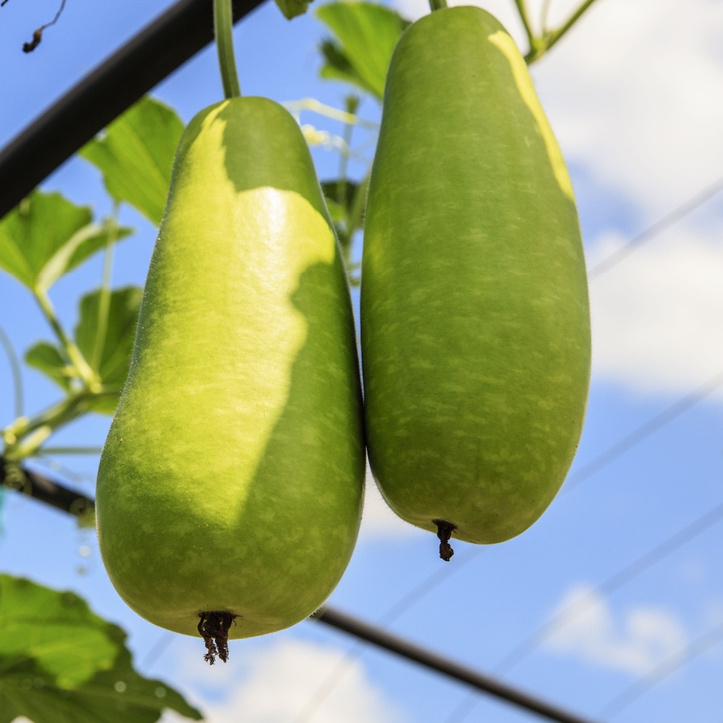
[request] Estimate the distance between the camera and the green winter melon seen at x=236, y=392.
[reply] Around 65.2 centimeters.
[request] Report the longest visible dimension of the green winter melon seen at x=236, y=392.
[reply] around 25.3 centimeters
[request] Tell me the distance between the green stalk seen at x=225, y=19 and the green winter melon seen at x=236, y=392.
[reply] Roughly 25.2 centimeters in a straight line.
